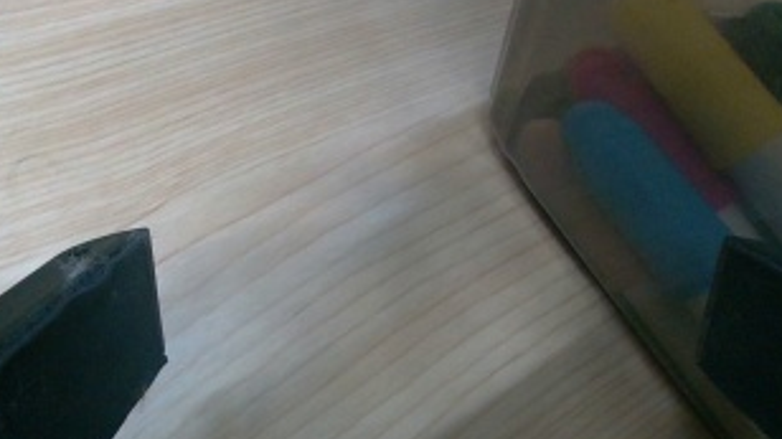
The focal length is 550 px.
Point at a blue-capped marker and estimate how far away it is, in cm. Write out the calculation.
Pixel: (669, 222)
Endpoints: (616, 222), (679, 175)
Size in pixels = √((679 - 616)² + (222 - 175)²) = 79 px
True size ≈ 1.7 cm
Depth = focal length × true size / size in pixels = 550 × 1.7 / 79 = 11.8 cm
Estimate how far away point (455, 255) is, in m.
0.139
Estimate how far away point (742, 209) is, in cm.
8.6
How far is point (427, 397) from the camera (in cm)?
12.0
